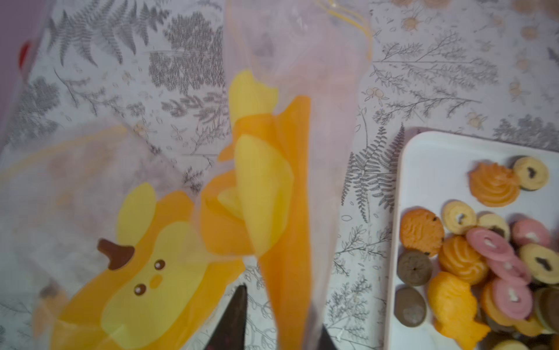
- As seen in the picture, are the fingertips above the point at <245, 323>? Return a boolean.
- True.
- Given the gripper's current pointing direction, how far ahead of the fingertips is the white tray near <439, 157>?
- Still 12.4 cm.
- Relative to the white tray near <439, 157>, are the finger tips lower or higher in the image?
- The finger tips are lower in the image.
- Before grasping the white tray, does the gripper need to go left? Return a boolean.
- false
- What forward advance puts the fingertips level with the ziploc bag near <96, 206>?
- That'd be 11.0 cm.
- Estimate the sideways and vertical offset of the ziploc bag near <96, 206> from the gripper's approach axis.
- You'd move 18.5 cm to the left and 2.5 cm down.
